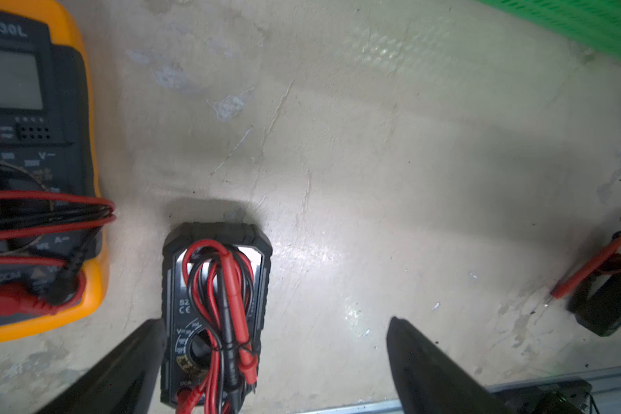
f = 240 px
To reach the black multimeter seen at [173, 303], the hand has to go left.
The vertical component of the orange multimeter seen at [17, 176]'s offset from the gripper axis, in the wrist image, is 50 millimeters up.
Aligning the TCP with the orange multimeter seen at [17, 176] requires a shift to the left.
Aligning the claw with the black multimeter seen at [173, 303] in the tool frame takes 61 millimeters left and 28 millimeters down.
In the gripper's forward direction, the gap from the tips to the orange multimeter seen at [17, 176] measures 32 millimeters.
